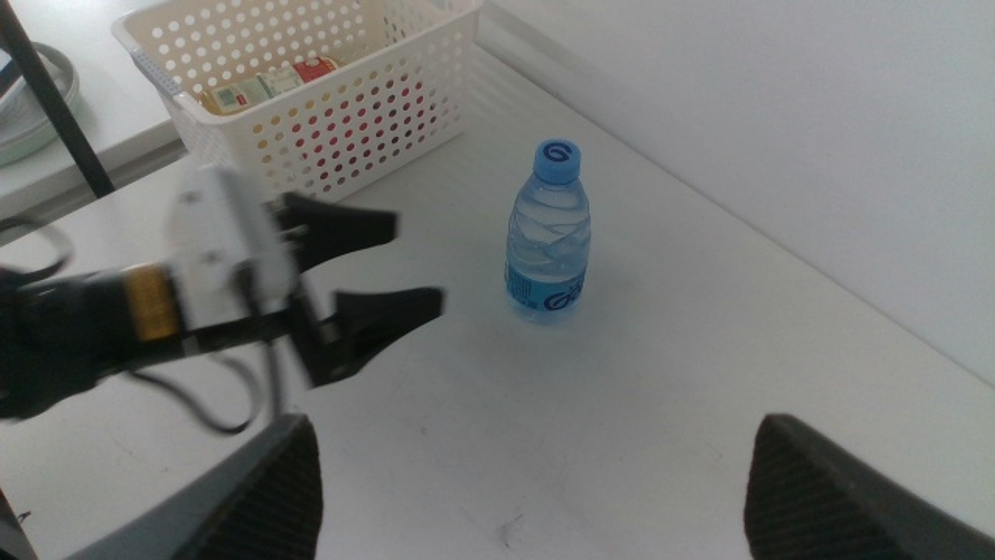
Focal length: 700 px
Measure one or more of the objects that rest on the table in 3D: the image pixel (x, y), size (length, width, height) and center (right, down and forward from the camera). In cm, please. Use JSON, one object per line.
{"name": "blue water bottle", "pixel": [549, 227], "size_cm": [6.0, 2.9, 18.0], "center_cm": [3.8, -2.3, 53.5]}

